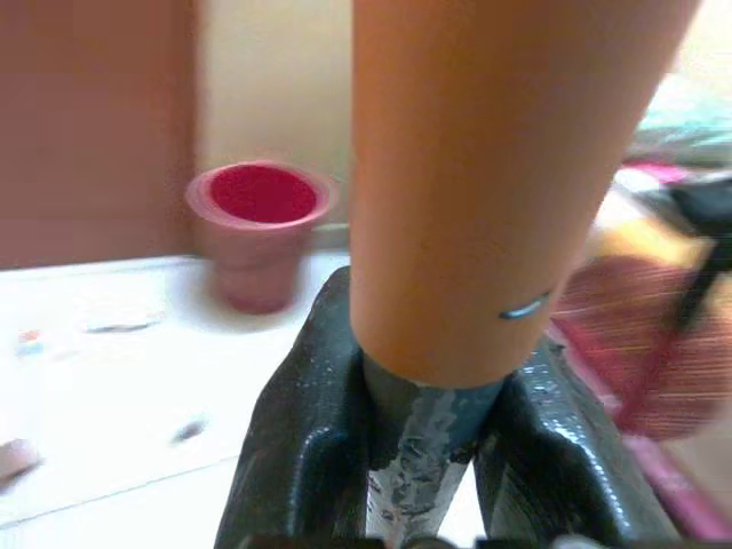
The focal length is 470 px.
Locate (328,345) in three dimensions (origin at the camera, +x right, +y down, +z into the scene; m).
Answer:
(-0.006, 0.011, 0.068)

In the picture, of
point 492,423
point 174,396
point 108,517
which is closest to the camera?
point 492,423

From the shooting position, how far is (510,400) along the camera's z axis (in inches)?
2.52

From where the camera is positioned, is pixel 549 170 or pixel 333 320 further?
pixel 333 320

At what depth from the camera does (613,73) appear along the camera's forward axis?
4.4 cm

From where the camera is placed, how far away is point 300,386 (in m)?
0.062

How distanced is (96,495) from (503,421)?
36.06 inches

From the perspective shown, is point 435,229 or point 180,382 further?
point 180,382

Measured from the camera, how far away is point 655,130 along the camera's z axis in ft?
2.905

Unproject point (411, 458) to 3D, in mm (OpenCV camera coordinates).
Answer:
(6, 28, 70)

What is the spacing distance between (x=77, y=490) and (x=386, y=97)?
947 millimetres

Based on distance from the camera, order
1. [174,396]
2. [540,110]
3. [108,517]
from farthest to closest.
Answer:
[174,396]
[108,517]
[540,110]

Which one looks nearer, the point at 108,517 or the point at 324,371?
the point at 324,371

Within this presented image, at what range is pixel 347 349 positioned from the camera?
0.067m

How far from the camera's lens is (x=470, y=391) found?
0.201 feet

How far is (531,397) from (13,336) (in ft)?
3.744

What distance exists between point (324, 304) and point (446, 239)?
2.9 centimetres

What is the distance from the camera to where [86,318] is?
0.994 metres

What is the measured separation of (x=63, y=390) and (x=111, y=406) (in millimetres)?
97

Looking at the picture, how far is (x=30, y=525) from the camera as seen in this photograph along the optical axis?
719 mm

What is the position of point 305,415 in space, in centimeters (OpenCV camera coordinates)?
(-0.8, 1.8, 5.9)

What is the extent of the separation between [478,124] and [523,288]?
0.023 metres

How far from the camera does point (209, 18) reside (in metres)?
0.885
